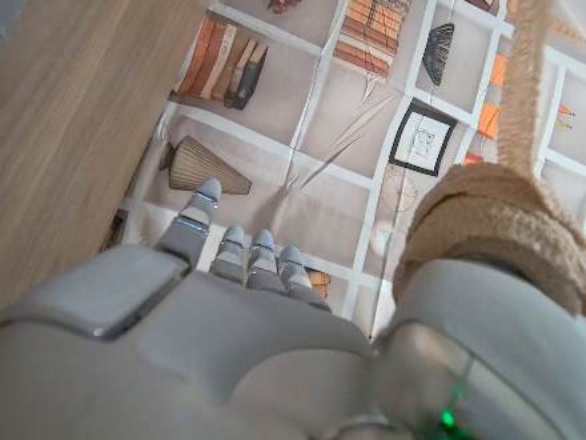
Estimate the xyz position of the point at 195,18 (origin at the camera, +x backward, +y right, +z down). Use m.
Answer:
(-0.446, -0.143, -0.275)

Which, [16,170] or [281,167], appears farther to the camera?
[281,167]

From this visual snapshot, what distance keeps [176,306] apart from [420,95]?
569mm

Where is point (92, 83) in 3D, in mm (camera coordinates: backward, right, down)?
(-291, -190, -120)

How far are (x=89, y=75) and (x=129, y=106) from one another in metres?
0.08

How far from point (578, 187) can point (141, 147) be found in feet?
2.64

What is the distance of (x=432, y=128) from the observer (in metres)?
0.53

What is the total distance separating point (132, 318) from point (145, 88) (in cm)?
40.0

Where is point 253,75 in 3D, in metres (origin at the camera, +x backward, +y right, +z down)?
(-0.484, -0.062, -0.216)

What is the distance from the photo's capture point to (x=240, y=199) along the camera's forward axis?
48.3 centimetres

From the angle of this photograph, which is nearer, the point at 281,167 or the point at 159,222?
the point at 159,222

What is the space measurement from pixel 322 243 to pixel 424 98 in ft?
1.00

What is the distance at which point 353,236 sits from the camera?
486 millimetres

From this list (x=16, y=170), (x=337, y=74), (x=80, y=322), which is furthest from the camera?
(x=337, y=74)

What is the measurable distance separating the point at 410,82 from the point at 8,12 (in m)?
0.52

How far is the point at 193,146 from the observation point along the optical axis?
457mm

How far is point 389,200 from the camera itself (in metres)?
0.51

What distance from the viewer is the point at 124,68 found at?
329 millimetres

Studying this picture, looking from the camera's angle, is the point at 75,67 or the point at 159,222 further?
the point at 159,222

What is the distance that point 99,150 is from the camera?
0.34 meters

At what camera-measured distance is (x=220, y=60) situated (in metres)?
0.48

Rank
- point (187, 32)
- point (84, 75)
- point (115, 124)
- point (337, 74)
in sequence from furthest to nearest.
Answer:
point (337, 74) > point (187, 32) > point (115, 124) > point (84, 75)

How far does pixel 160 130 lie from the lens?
456mm
